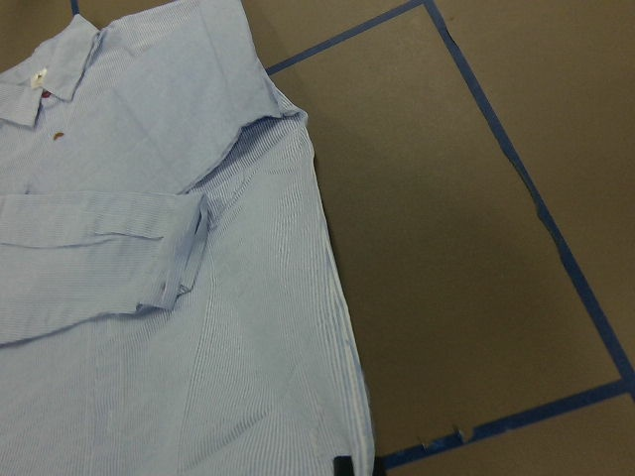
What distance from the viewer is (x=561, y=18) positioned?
16.70 inches

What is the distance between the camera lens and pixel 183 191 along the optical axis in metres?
0.439

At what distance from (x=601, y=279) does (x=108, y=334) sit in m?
0.413

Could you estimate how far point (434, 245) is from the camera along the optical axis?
39.6 centimetres

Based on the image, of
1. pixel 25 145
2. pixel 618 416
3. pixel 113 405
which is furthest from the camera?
pixel 25 145

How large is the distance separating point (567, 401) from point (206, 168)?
36.3cm

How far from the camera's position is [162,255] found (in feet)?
1.349

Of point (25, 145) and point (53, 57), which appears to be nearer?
point (25, 145)

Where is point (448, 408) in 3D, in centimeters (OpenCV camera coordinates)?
(10.1, 13.4, 35.7)

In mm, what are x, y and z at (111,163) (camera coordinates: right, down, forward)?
(-216, -77, 478)

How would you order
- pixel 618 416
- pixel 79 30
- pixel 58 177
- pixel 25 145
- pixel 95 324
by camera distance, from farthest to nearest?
pixel 79 30
pixel 25 145
pixel 58 177
pixel 95 324
pixel 618 416

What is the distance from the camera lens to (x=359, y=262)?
40.8 centimetres

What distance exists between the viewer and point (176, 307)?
0.397m

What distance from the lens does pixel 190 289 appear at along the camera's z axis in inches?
15.76

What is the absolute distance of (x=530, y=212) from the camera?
15.04 inches

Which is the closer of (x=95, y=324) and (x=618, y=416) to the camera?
(x=618, y=416)

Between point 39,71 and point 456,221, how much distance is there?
55.8 cm

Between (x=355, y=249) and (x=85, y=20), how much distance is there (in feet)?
1.577

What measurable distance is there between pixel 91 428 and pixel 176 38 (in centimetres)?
40.8

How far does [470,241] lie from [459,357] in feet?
0.316

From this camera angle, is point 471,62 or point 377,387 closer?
point 377,387

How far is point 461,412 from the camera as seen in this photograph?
1.160ft

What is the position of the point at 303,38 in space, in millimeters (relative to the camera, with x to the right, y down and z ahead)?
(-17, -214, 496)
